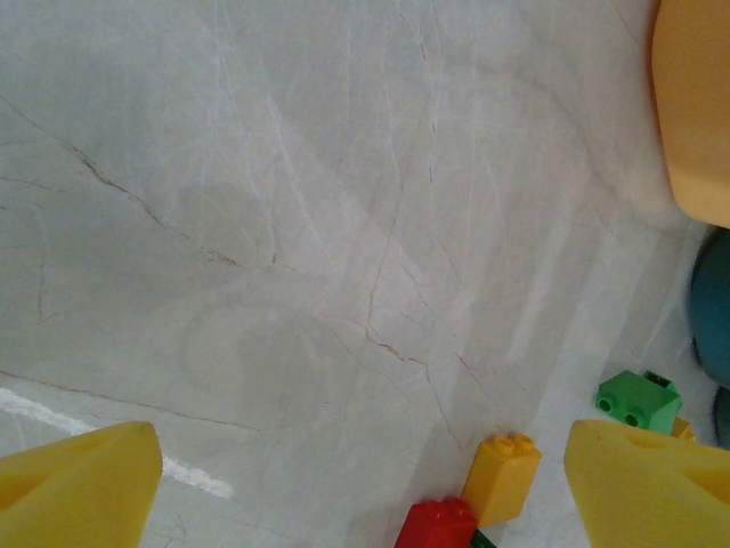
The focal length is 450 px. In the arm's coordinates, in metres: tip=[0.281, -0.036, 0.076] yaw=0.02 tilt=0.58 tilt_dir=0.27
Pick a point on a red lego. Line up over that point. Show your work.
Red lego: at (435, 524)
Spot straight below the gripper: (258, 338)
Offset right in the image: about 0.069 m
Offset up in the image: about -0.105 m
Image right, in the arm's axes = (cos(yaw), sin(yaw)) = (cos(0.02), sin(0.02)) = (1.000, 0.020)
Image up, in the arm's axes = (-sin(yaw), cos(yaw)) = (-0.020, 1.000)
Move = offset right * image right + offset up * image up = 0.069 * (1.000, 0.020) + (-0.105) * (-0.020, 1.000) = (0.071, -0.104) m
New position = tip + move = (0.281, -0.036) + (0.071, -0.104) = (0.352, -0.140) m
Length of the move = sqrt(0.071^2 + (-0.104)^2) = 0.126 m
Already lined up (within 0.02 m)? 0.126 >= 0.02, so no
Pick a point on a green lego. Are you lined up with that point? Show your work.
Green lego: at (637, 400)
Spot straight below the gripper: (258, 338)
Offset right in the image: about 0.208 m
Offset up in the image: about -0.085 m
Image right, in the arm's axes = (cos(yaw), sin(yaw)) = (cos(0.02), sin(0.02)) = (1.000, 0.020)
Image up, in the arm's axes = (-sin(yaw), cos(yaw)) = (-0.020, 1.000)
Move = offset right * image right + offset up * image up = 0.208 * (1.000, 0.020) + (-0.085) * (-0.020, 1.000) = (0.210, -0.081) m
New position = tip + move = (0.281, -0.036) + (0.210, -0.081) = (0.491, -0.117) m
Length of the move = sqrt(0.210^2 + (-0.081)^2) = 0.225 m
Lined up (within 0.02 m)? 0.225 >= 0.02, so no
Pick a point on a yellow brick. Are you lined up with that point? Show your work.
Yellow brick: at (505, 465)
Spot straight below the gripper: (258, 338)
Offset right in the image: about 0.108 m
Offset up in the image: about -0.088 m
Image right, in the arm's axes = (cos(yaw), sin(yaw)) = (cos(0.02), sin(0.02)) = (1.000, 0.020)
Image up, in the arm's axes = (-sin(yaw), cos(yaw)) = (-0.020, 1.000)
Move = offset right * image right + offset up * image up = 0.108 * (1.000, 0.020) + (-0.088) * (-0.020, 1.000) = (0.110, -0.086) m
New position = tip + move = (0.281, -0.036) + (0.110, -0.086) = (0.391, -0.122) m
Length of the move = sqrt(0.110^2 + (-0.086)^2) = 0.140 m
Lined up (within 0.02 m)? 0.140 >= 0.02, so no
